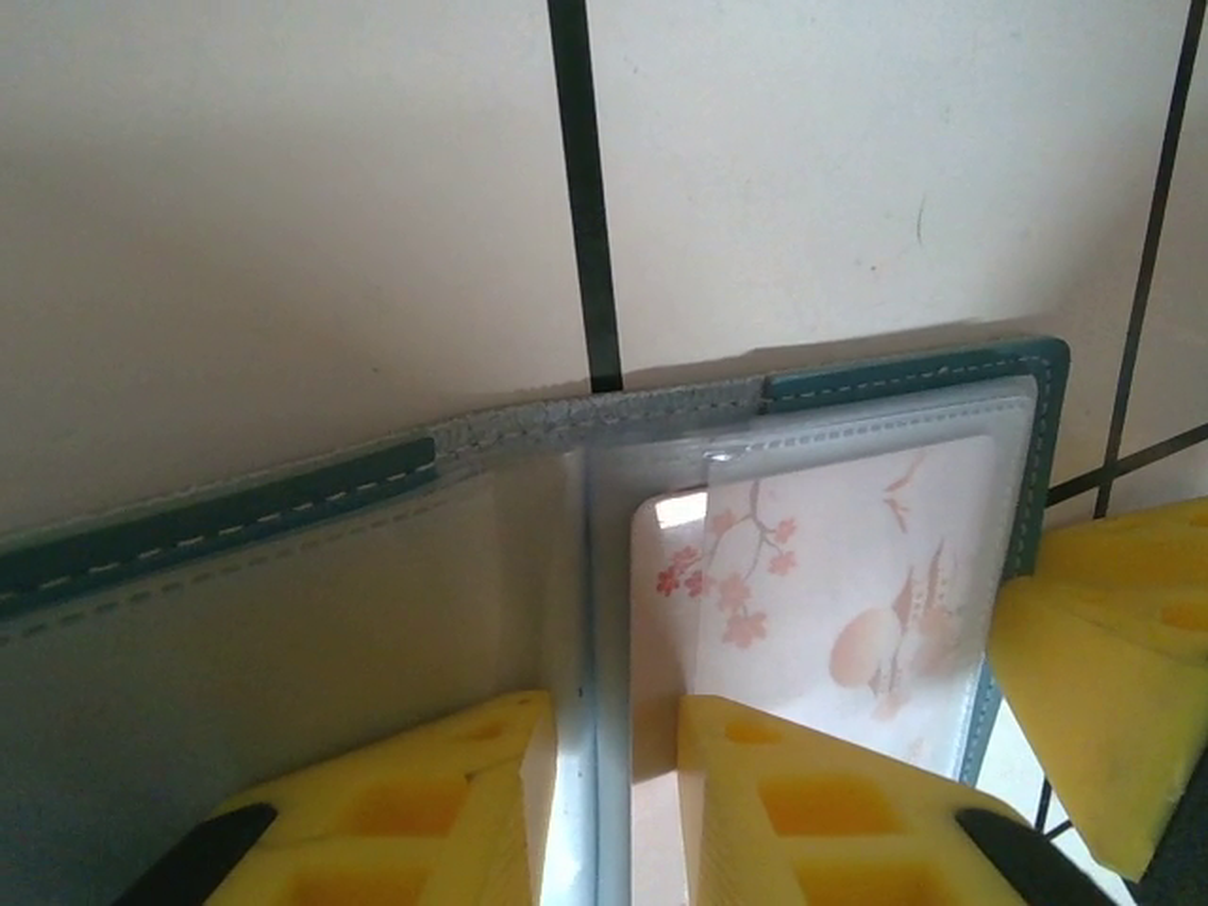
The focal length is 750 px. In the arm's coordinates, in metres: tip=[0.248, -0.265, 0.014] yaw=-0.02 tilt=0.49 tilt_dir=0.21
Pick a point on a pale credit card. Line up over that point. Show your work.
Pale credit card: at (831, 587)
Going straight down, the gripper lands at: (602, 717)
Offset right in the picture ≈ 0.036 m
Offset up in the picture ≈ 0.011 m
Picture right, in the arm's axes = (cos(yaw), sin(yaw)) = (cos(-0.02), sin(-0.02)) = (1.000, -0.020)
Picture up, in the arm's axes = (-sin(yaw), cos(yaw)) = (0.020, 1.000)
Move = offset right × picture right + offset up × picture up = 0.036 × (1.000, -0.020) + 0.011 × (0.020, 1.000) = (0.036, 0.010) m
Target = tip + move = (0.248, -0.265) + (0.036, 0.010) = (0.284, -0.255) m
Distance to move = √(0.036² + 0.010²) = 0.037 m
Lined up already (within 0.02 m)? 0.037 ≥ 0.02, so no
